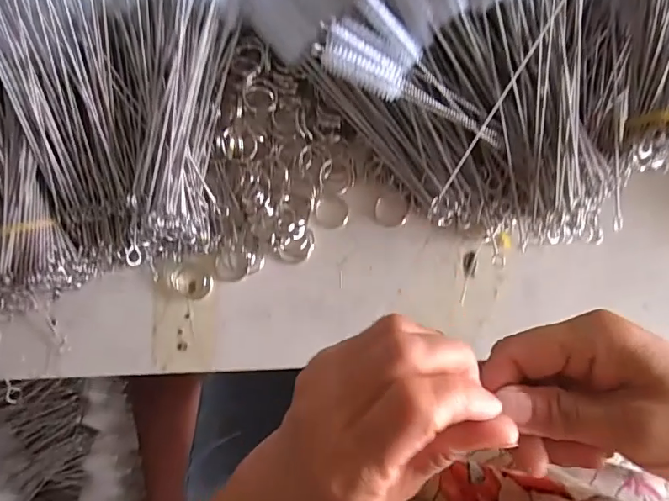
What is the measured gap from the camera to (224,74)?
1.110ft

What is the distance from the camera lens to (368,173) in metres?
0.34

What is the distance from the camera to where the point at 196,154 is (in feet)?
1.07

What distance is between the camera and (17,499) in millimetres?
668

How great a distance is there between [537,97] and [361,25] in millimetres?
115

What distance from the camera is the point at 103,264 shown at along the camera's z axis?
1.105 ft

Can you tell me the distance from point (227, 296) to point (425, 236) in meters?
0.15

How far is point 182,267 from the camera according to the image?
33.9 centimetres

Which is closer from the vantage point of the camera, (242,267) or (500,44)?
(500,44)

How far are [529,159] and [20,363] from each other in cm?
36.2

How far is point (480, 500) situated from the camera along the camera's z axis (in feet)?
0.86

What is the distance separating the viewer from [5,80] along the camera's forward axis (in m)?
0.29

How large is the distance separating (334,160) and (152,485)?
0.48 meters

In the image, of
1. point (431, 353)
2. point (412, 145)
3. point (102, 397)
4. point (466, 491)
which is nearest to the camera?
point (431, 353)

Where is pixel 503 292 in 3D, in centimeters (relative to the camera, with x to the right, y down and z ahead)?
(11.9, 3.0, 33.9)

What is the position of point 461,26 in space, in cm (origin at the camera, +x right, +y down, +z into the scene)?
(7.7, -13.6, 29.3)

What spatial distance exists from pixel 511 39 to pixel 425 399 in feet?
0.75

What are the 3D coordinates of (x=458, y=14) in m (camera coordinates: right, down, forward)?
(0.074, -0.142, 0.290)

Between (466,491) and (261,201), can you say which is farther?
(261,201)

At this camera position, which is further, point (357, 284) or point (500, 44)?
point (357, 284)

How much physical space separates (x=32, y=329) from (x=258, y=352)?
0.515 feet

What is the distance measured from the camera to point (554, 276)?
34.0cm

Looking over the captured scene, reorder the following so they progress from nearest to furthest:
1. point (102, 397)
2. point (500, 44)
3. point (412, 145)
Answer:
point (500, 44) → point (412, 145) → point (102, 397)
